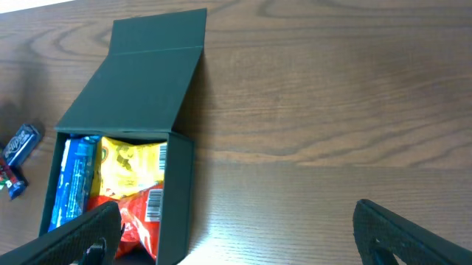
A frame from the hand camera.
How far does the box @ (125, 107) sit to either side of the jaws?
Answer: 16.3 centimeters to the left
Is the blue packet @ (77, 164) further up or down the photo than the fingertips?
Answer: up
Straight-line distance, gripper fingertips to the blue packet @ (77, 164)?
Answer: 34.3 centimeters
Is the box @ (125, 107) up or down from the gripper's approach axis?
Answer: down
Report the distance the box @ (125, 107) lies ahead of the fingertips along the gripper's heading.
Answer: 26.7 centimeters
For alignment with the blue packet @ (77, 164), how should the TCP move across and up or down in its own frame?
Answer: 23.1 centimeters to the left, 11.9 centimeters down
